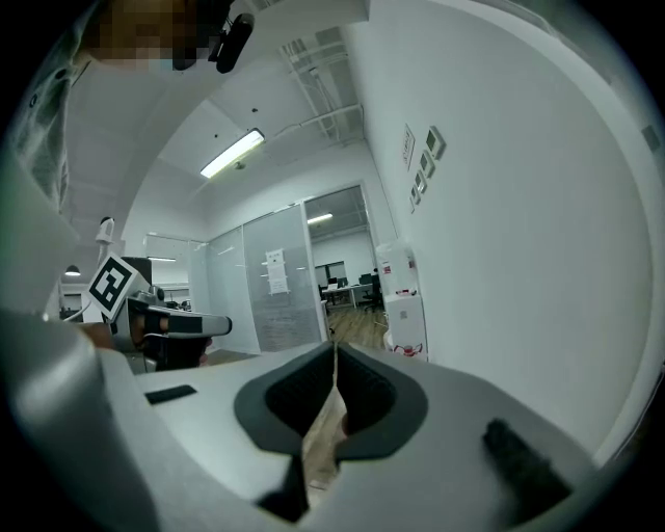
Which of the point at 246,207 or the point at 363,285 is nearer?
the point at 246,207

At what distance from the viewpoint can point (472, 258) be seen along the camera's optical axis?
39.9 centimetres

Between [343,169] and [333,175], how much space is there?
0.18 m

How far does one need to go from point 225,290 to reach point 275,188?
7.073 ft

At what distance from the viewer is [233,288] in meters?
2.63

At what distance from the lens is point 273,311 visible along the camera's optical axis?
7.744 feet

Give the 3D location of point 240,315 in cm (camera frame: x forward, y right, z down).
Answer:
(255.8, -179.3, 89.8)

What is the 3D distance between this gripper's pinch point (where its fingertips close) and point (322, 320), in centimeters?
217.1

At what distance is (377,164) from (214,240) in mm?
3428

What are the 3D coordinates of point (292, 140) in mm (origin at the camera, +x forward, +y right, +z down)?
(2125, -745, -2081)

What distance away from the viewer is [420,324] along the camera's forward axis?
1.13 metres

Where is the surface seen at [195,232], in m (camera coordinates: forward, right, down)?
(2.777, -3.189, -0.778)

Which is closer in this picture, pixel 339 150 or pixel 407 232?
pixel 407 232

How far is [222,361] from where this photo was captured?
2224 mm

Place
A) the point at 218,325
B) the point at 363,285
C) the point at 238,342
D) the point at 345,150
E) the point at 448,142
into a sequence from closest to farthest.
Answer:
the point at 218,325 < the point at 448,142 < the point at 345,150 < the point at 238,342 < the point at 363,285

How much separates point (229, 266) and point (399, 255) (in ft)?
9.79

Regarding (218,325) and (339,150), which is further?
(339,150)

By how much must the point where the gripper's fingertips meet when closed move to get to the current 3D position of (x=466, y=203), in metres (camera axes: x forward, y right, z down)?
(0.260, 0.385, -0.241)

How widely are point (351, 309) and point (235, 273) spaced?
364.6 centimetres

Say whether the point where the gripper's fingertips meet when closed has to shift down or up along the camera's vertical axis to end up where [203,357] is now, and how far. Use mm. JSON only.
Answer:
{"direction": "down", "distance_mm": 73}

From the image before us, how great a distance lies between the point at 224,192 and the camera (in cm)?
283.1

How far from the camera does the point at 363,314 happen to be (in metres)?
4.30

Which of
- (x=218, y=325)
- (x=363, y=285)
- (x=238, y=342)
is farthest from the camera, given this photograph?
(x=363, y=285)

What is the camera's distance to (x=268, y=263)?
2415mm

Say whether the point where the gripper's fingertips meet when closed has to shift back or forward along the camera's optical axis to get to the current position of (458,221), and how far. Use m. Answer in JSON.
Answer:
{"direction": "forward", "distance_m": 0.329}

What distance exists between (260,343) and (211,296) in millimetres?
1590

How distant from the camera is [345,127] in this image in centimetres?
200.6
